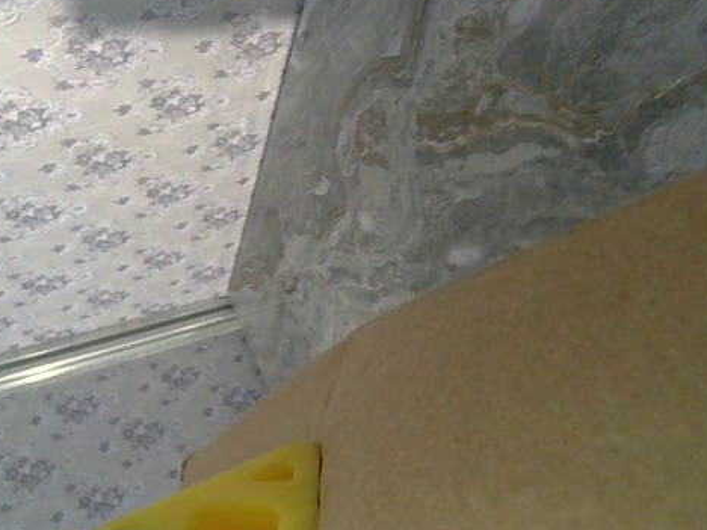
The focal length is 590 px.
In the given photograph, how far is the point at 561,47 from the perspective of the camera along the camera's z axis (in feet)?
0.942

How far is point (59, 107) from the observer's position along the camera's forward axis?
45.1 cm

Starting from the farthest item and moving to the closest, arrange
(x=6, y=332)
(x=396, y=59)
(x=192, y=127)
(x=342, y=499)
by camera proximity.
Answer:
(x=6, y=332), (x=192, y=127), (x=396, y=59), (x=342, y=499)

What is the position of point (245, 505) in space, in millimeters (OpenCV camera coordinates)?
(-13, 29, 71)

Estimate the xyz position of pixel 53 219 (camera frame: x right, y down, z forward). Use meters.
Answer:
(-0.288, -0.043, 0.547)

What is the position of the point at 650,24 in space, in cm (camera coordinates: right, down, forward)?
(12.4, -10.1, 24.9)

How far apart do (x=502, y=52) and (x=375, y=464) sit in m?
0.285

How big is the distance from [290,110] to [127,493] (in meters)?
0.470

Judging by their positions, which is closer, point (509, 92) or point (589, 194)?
point (589, 194)

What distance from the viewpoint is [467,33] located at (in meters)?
0.335

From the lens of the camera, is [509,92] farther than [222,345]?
No

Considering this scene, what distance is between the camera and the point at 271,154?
0.594m

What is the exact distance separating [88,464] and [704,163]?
0.679 m

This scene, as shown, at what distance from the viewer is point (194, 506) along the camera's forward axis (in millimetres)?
70

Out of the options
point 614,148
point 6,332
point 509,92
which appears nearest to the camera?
point 614,148

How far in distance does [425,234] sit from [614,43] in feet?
0.586

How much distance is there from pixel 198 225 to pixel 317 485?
0.613 meters

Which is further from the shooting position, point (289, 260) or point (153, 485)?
point (153, 485)

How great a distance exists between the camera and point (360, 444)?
83 mm

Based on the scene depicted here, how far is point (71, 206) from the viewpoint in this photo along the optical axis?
54.3 centimetres

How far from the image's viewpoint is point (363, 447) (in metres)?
0.083

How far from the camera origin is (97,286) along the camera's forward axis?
2.177 feet

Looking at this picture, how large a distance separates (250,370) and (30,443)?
0.909 ft
